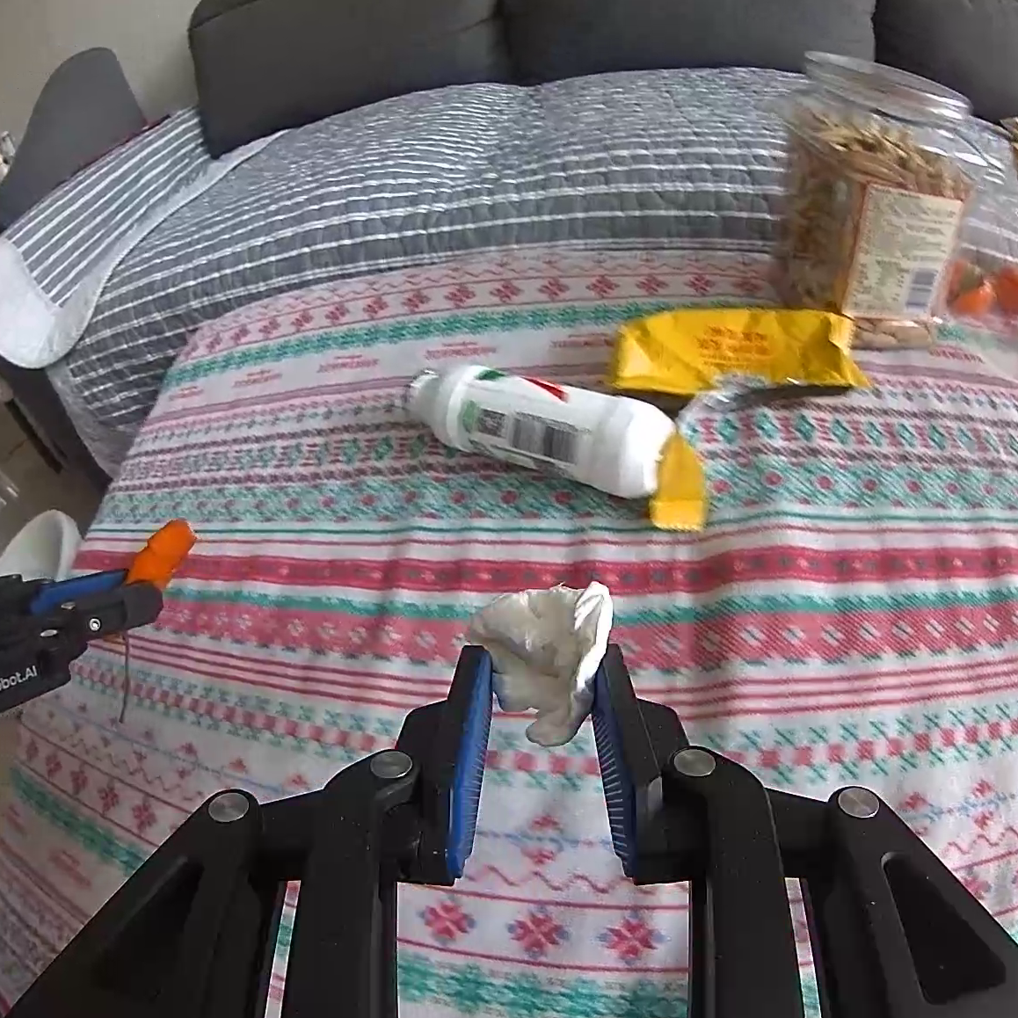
Placing a thin print of this photo face down on a lightbox and looking down through the paper, which side would the yellow wrapper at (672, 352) appear on: right or left?
[1] right [2] left
2
To move the yellow wrapper to the centre of the picture, should it be slid left or right?
[1] right [2] left
2
